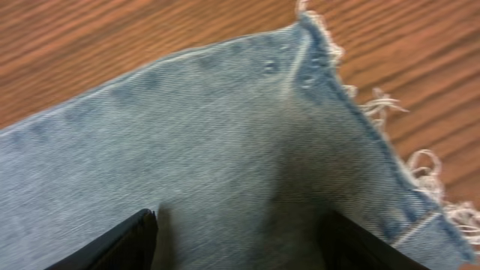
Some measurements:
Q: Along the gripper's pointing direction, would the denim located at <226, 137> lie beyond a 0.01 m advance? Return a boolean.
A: True
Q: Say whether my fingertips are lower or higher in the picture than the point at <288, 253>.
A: Higher
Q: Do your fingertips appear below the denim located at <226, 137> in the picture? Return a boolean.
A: True
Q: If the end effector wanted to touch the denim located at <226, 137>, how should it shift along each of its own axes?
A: 0.005 m to the left, then 0.024 m up, then 0.027 m forward
